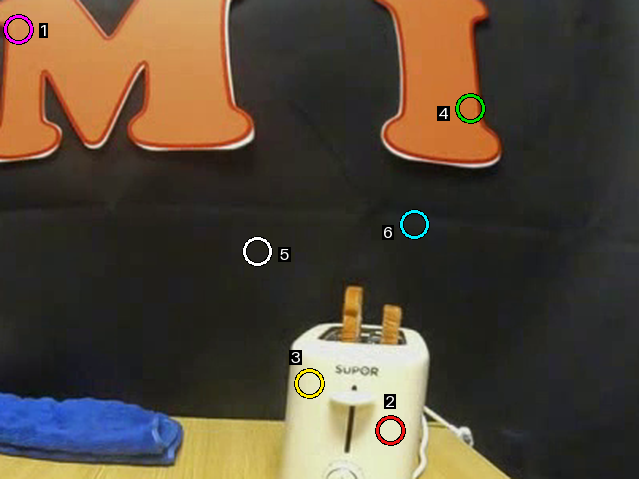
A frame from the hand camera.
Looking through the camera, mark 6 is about 62 cm away.
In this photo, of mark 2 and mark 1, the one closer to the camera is mark 2.
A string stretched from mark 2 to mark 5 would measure 31 cm.
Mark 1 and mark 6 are 64 cm apart.
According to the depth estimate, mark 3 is 41 cm from the camera.
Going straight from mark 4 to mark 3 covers 43 cm.
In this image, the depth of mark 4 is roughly 61 cm.
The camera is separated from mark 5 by 62 cm.
